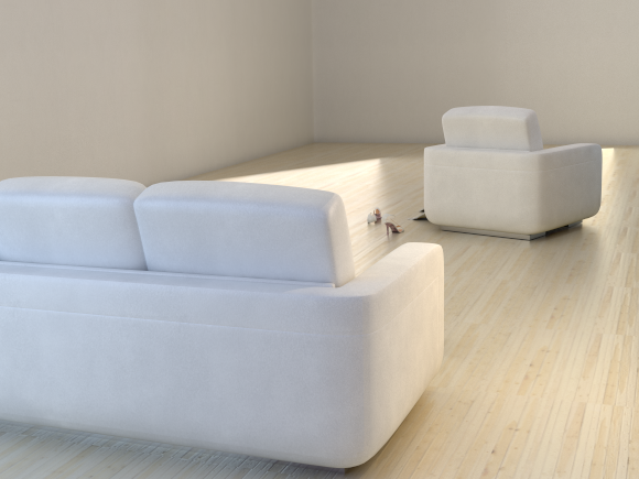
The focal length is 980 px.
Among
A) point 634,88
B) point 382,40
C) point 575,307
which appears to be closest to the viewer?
point 575,307

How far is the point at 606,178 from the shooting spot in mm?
9311

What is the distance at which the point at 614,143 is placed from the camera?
40.7 ft

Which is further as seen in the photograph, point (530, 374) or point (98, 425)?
point (530, 374)

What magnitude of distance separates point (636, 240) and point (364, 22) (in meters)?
7.51

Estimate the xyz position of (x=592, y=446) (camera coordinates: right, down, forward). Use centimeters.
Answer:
(85, 65, 314)

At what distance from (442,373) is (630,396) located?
0.68 meters

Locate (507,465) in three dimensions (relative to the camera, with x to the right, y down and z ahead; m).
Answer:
(0.56, 0.68, 3.00)

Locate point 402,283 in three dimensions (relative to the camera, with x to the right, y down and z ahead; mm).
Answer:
(250, 133, 2991)

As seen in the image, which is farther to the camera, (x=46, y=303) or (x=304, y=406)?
(x=46, y=303)

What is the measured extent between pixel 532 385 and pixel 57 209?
1849 mm

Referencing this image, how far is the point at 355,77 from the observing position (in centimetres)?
1333

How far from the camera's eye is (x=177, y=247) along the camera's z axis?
9.78 ft

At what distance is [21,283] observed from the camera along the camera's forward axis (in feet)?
10.1

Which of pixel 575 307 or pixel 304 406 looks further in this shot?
pixel 575 307

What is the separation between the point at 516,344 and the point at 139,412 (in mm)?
1835

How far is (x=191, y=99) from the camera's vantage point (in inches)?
394

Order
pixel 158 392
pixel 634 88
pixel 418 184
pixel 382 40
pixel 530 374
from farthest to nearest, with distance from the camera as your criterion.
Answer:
1. pixel 382 40
2. pixel 634 88
3. pixel 418 184
4. pixel 530 374
5. pixel 158 392

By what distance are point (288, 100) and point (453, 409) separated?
9529mm

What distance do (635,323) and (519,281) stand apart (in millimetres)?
903

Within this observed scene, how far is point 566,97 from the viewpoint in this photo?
12488 mm

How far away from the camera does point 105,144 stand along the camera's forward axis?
8.47m

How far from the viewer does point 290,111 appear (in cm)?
1274
